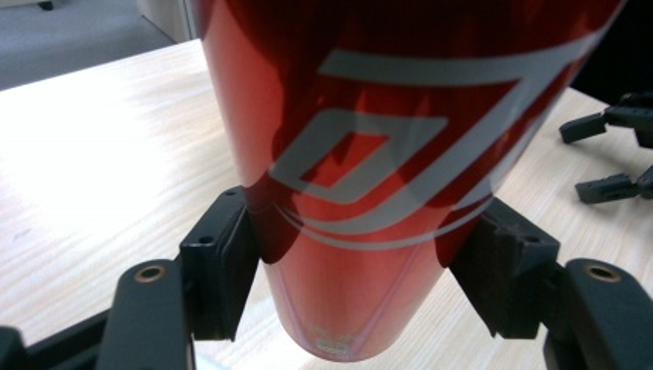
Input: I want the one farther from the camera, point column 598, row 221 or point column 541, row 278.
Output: Point column 598, row 221.
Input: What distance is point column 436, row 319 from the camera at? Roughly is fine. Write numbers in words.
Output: Two hundred thirty-two millimetres.
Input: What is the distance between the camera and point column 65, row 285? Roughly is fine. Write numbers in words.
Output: Two hundred twenty-two millimetres.
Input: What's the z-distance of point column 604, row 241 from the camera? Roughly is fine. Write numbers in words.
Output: Two hundred ninety-three millimetres.
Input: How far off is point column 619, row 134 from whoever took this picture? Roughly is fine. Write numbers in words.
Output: Four hundred seven millimetres.
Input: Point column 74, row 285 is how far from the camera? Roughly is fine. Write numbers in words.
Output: Two hundred twenty-two millimetres.
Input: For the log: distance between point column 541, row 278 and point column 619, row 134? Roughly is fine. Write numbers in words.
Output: Four hundred sixty-nine millimetres.
